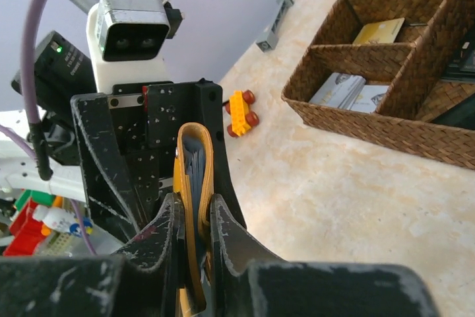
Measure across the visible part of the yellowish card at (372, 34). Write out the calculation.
Real span: about 6.3 cm
Opposite edges: (356, 37), (400, 29)
Span in the image = sqrt((400 - 356)^2 + (37 - 29)^2) = 45 px
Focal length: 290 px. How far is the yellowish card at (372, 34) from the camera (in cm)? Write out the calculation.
Distance from the camera = focal length * real span / span in the image = 290 * 6.3 / 45 = 40.6 cm
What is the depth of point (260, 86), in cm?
59.9
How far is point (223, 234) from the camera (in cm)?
9.1
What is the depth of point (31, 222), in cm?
80.3
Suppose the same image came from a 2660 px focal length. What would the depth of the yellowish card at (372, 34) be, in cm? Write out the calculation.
Distance from the camera = focal length * real span / span in the image = 2660 * 6.3 / 45 = 372.4 cm
